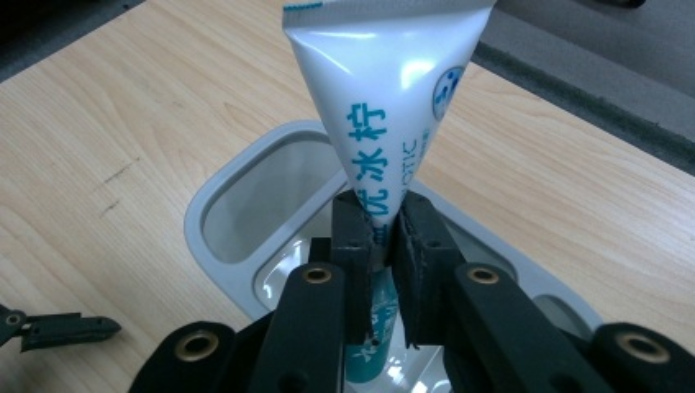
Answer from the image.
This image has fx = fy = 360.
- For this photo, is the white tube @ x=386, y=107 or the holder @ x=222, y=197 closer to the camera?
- the white tube
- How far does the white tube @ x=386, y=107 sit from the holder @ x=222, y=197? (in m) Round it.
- roughly 0.09m
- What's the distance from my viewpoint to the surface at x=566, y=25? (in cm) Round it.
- roughly 130cm
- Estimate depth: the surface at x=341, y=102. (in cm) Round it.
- roughly 7cm
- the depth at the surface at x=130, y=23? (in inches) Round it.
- roughly 13in
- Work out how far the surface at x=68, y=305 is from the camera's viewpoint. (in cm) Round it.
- roughly 22cm
